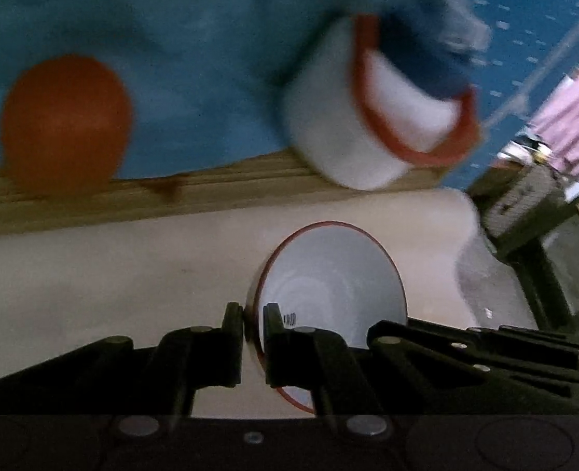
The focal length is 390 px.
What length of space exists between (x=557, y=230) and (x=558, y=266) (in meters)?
0.212

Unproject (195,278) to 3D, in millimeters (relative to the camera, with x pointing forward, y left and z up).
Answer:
(268, 65, -31)

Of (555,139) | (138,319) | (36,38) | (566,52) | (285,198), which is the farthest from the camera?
(555,139)

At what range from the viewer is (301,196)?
27.3cm

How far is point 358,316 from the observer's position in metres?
0.203

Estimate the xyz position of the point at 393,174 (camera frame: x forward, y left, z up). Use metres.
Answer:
(0.274, -0.076, 0.044)

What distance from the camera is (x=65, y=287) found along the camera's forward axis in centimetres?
21.5

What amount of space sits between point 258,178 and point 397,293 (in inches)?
4.66

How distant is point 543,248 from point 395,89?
7.457ft

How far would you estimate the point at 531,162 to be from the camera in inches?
68.01

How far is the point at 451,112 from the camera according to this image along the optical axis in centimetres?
24.1

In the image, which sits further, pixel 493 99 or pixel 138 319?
pixel 493 99

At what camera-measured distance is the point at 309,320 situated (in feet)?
0.646

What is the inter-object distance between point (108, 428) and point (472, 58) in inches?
9.85

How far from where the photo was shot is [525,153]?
1.726 meters

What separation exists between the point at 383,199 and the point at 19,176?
0.273m

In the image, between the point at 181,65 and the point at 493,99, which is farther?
the point at 493,99

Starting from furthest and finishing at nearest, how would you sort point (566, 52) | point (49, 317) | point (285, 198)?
point (566, 52) > point (285, 198) > point (49, 317)

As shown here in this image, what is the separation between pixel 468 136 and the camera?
0.249 meters

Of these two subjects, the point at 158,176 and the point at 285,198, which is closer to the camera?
the point at 158,176

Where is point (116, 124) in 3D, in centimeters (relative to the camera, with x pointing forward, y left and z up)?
(16.6, 8.1, 5.2)

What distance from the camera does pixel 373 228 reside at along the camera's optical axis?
33.1 cm

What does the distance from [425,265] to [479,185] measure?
1659 millimetres
